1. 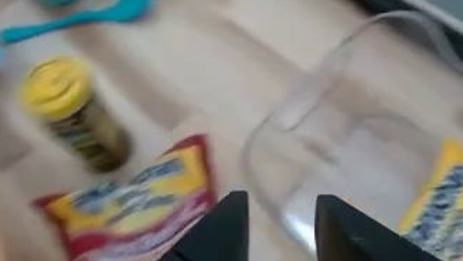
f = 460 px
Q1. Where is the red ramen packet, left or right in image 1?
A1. Left

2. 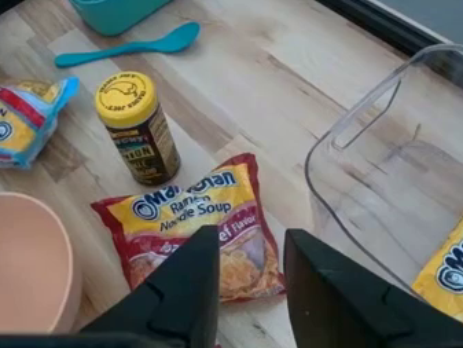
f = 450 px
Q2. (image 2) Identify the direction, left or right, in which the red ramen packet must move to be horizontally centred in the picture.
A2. Right

